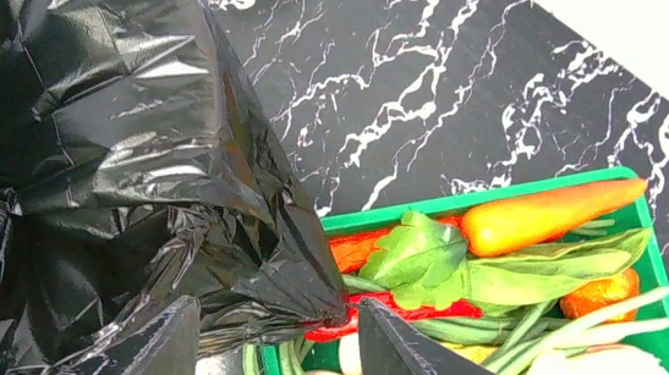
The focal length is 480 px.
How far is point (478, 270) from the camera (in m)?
0.404
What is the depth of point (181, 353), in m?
0.120
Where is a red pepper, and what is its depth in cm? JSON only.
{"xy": [459, 309], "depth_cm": 40.7}
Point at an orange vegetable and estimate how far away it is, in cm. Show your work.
Pixel: (499, 227)
Endpoints: (550, 191), (561, 233)
Size in pixels = √((561 − 550)² + (233 − 191)²) = 43 px
Actual size ≈ 3.9 cm
Distance = focal length × actual size ÷ size in pixels = 480 × 3.9 ÷ 43 = 43.5 cm
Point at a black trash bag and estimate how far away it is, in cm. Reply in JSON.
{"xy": [89, 163], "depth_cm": 18.0}
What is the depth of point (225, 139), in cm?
18.1
